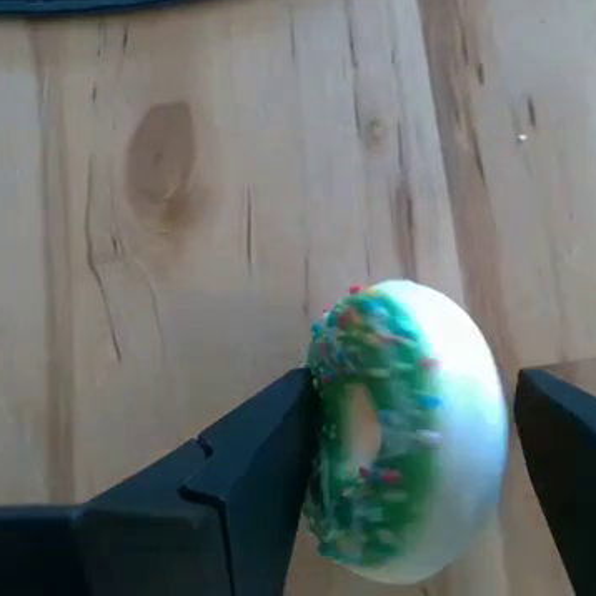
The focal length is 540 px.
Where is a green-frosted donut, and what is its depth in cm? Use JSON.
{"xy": [405, 427], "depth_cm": 8.9}
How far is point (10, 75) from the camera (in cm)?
13.1
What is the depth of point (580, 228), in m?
0.117
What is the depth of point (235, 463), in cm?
6.7
